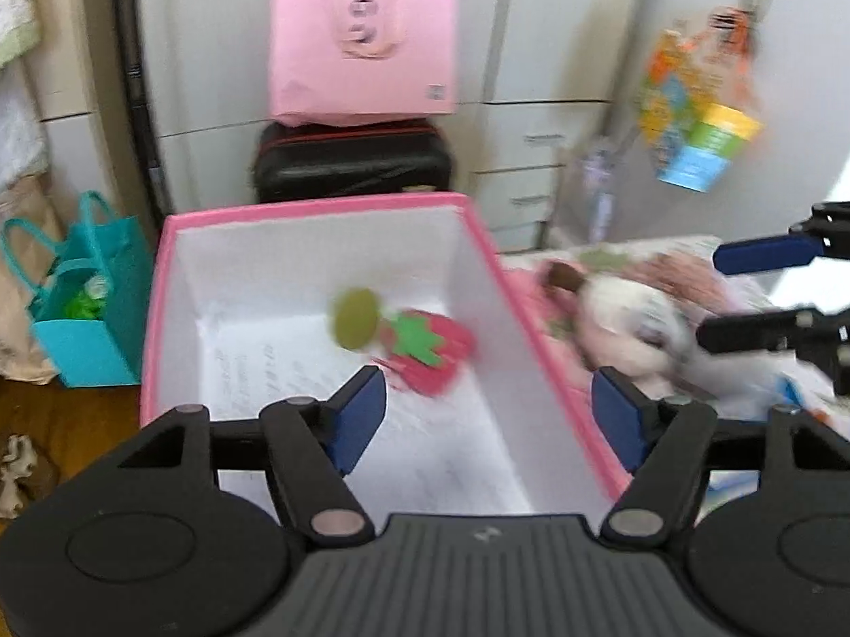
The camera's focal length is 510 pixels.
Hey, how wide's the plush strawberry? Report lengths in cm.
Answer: My estimate is 6 cm.
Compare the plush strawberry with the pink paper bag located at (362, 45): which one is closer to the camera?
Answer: The plush strawberry, by the look of it.
